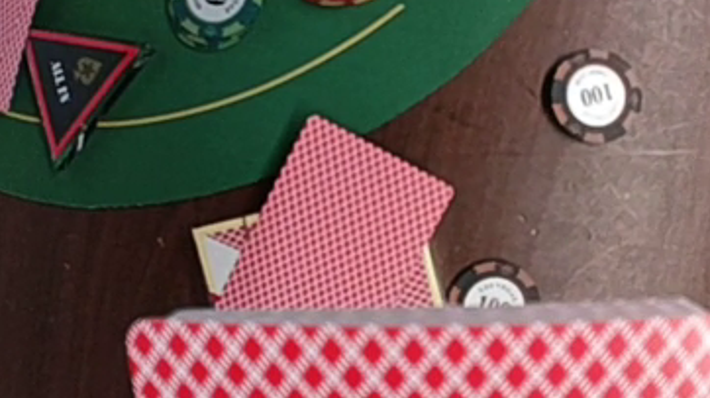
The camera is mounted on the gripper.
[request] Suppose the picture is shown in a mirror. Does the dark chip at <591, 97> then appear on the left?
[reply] Yes.
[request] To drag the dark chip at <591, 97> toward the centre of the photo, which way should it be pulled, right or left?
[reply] Left.
